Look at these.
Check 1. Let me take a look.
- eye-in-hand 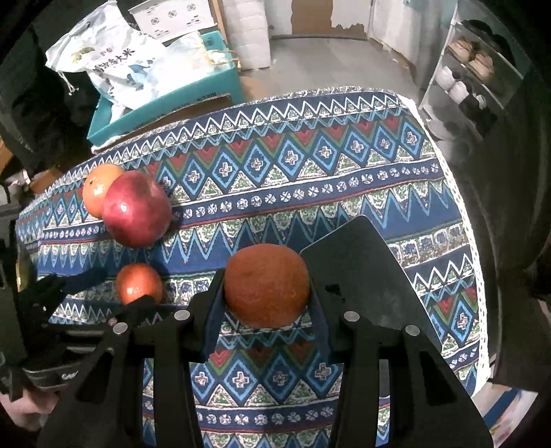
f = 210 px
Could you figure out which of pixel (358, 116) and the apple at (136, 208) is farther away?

Pixel (358, 116)

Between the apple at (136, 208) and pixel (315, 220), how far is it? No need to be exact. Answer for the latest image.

0.16 meters

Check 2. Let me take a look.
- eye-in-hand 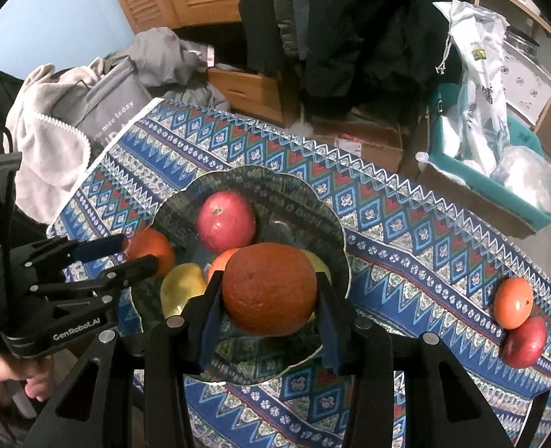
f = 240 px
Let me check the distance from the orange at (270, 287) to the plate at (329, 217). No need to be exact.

0.15 meters

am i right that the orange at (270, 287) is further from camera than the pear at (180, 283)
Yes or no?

No

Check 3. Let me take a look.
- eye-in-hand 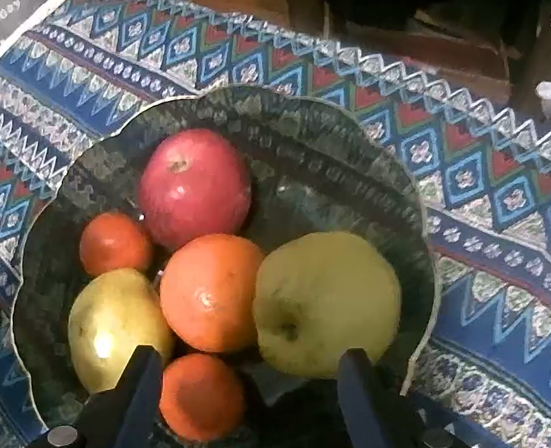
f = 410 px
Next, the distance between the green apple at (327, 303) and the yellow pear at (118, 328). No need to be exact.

0.10 meters

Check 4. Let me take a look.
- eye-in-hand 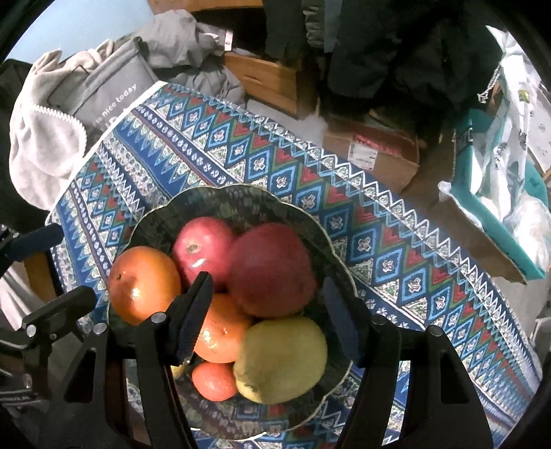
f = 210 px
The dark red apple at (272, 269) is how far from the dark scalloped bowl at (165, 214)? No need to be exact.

0.13 meters

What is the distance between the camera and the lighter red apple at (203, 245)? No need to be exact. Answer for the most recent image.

0.17 meters

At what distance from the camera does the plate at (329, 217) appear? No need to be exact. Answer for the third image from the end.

0.23 meters

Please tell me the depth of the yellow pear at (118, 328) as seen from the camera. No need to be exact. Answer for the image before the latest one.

0.19 meters

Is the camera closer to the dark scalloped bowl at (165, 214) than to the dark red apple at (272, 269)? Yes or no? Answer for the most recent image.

No

